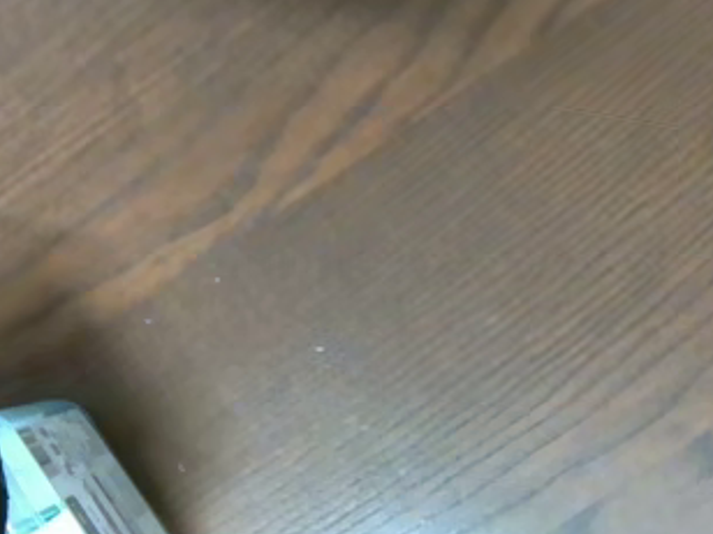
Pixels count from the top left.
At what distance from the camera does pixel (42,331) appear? 35.6 cm
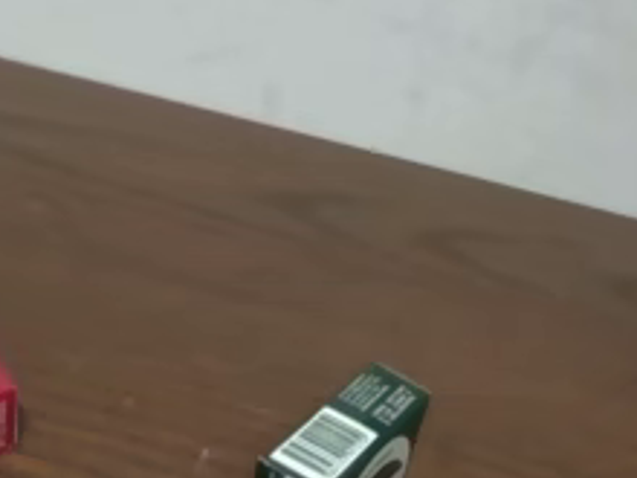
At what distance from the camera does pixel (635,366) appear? 46.1 cm
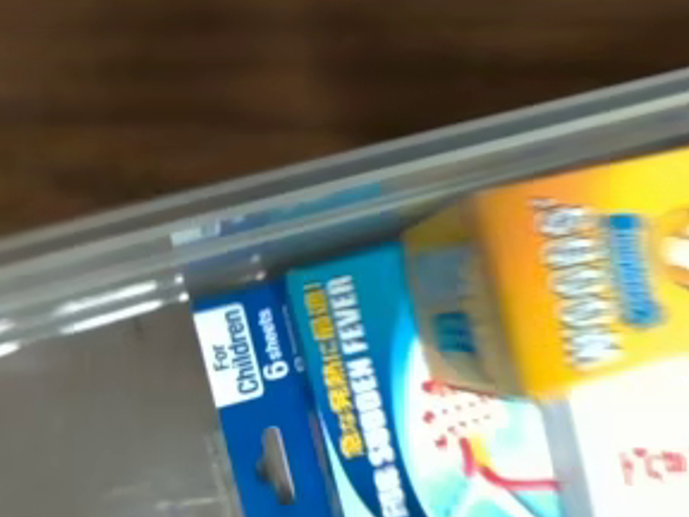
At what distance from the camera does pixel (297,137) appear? 22.5 cm
